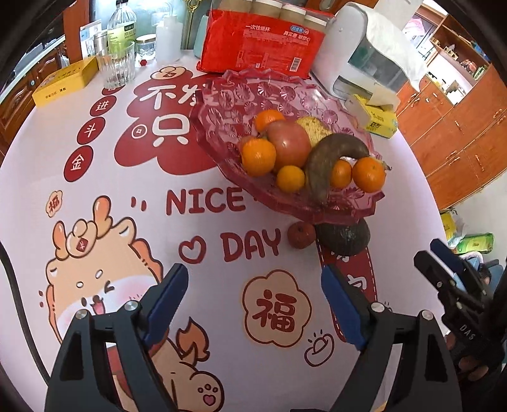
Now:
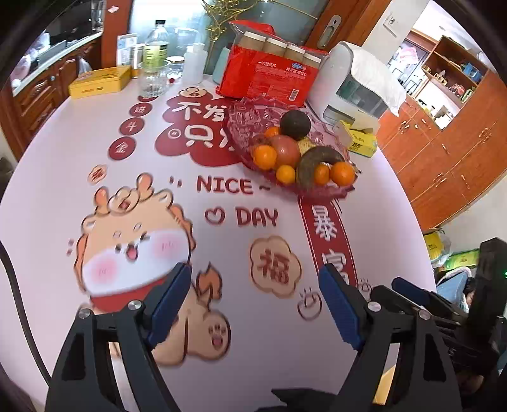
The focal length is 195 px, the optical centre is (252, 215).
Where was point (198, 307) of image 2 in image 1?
[183, 366]
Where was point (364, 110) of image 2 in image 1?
[381, 83]
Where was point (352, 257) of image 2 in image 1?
[374, 279]
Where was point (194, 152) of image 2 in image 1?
[163, 155]
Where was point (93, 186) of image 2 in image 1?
[51, 220]
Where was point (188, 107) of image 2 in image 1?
[159, 92]
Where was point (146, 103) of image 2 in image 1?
[110, 96]
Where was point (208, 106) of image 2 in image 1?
[185, 87]
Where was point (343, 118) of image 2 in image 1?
[358, 91]
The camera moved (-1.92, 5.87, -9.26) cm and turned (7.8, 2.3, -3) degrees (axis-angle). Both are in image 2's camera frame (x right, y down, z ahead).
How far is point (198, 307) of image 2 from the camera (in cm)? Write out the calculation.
Match in image 1: (183, 366)
Lens distortion: too large to triangulate
Depth by eye ≈ 21.1 cm
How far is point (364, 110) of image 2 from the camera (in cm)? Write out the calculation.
Match in image 1: (381, 83)
Lens distortion: too large to triangulate
Depth by eye ≈ 50.1 cm
